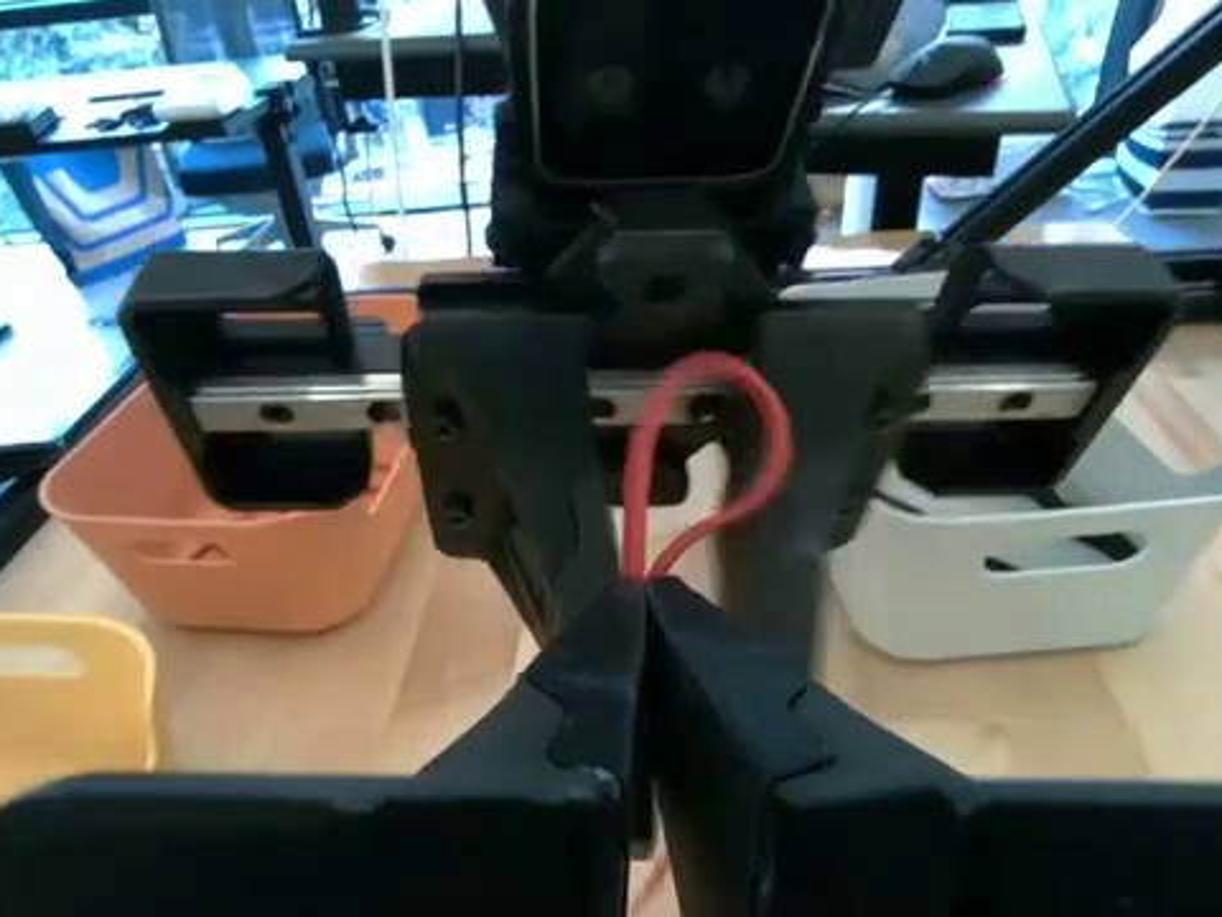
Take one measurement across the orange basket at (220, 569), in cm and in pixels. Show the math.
Real size ≈ 15.3 cm
Edge pixels: (42, 486), (398, 547)
Apparent size = √((398 - 42)² + (547 - 486)²) = 361 px
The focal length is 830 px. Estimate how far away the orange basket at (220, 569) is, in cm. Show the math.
Distance from the camera = focal length × real size / apparent size = 830 × 15.3 / 361 = 35.2 cm
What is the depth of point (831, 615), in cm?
35.1
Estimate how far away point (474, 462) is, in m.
0.142
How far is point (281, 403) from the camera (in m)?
0.153
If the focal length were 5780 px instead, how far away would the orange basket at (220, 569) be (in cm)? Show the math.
Distance from the camera = focal length × real size / apparent size = 5780 × 15.3 / 361 = 245.0 cm
